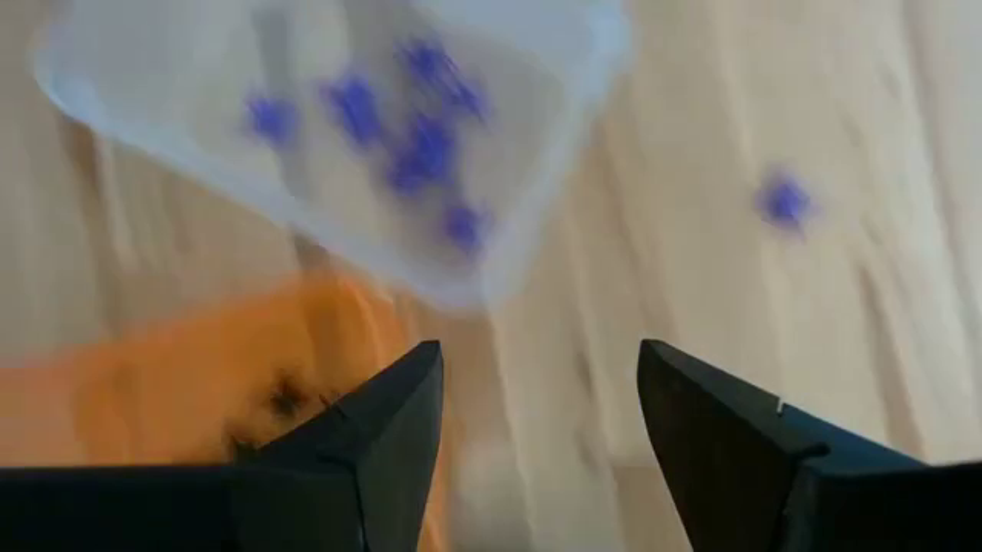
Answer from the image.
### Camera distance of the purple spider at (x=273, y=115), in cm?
Somewhere near 24.0 centimetres.

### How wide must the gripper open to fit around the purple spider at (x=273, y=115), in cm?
Around 2.3 centimetres, I'd say.

